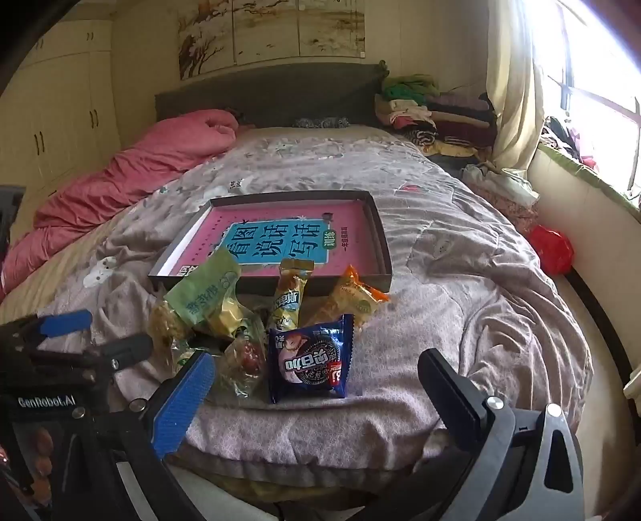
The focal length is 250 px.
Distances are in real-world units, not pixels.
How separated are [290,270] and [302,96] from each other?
2.074 meters

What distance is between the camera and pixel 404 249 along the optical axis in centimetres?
32.5

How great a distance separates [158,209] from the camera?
1.616ft

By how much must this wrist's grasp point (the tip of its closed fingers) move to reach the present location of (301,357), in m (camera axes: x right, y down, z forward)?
(-0.014, 0.024, 0.057)

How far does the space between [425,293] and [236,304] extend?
0.204m

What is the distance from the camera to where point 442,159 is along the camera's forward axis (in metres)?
1.383

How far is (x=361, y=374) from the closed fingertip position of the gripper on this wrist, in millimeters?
95

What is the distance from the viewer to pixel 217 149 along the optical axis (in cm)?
87.5

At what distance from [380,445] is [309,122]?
199.1 cm

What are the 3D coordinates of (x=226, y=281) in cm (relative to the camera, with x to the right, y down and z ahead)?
(-8.6, 0.1, 22.1)

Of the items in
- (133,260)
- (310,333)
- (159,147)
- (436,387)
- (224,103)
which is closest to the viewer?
(436,387)

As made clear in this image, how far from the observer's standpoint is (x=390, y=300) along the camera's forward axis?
253mm

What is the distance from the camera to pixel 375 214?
35.8cm

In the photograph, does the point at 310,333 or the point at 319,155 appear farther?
the point at 319,155

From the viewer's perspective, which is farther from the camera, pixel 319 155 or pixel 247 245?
pixel 319 155

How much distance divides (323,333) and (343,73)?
2.231 metres

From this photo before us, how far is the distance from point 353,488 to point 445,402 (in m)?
0.162

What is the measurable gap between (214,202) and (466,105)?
6.340 feet

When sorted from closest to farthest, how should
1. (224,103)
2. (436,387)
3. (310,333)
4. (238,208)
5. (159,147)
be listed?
(436,387) < (310,333) < (238,208) < (159,147) < (224,103)

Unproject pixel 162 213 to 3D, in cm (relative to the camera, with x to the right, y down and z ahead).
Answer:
(-35.9, -15.6, 47.2)

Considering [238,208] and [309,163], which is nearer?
[238,208]

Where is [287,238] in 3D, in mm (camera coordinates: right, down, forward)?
(-45, -62, 356)

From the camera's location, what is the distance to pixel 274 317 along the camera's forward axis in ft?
0.712

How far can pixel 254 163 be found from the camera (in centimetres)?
70.0

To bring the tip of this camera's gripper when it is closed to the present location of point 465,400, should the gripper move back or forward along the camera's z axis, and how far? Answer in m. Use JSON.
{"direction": "back", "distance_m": 0.063}

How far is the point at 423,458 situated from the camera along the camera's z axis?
148 millimetres

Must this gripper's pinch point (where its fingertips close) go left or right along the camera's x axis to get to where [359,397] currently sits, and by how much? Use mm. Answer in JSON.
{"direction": "right", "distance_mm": 32}
